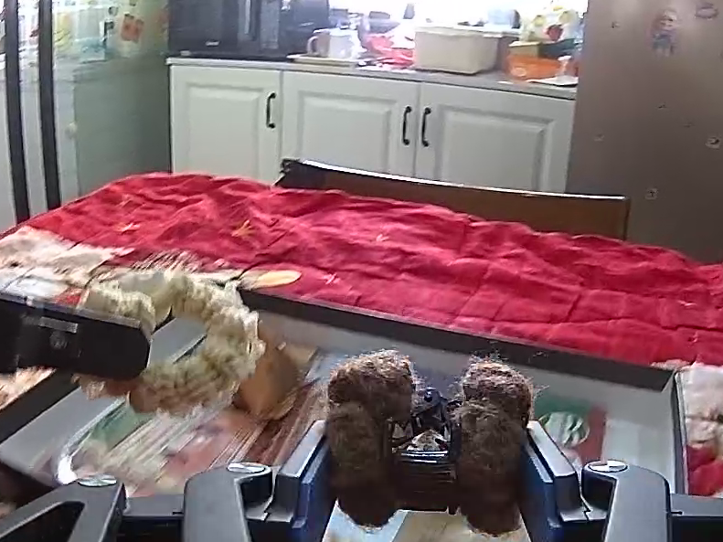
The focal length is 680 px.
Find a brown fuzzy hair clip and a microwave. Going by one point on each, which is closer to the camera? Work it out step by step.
Brown fuzzy hair clip: at (404, 449), depth: about 12.6 cm
Microwave: at (221, 15), depth: about 200.2 cm
Comparison: 12.6 < 200.2
Closer: brown fuzzy hair clip
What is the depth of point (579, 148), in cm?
144.3
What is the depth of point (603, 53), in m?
1.35
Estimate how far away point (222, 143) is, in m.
2.13
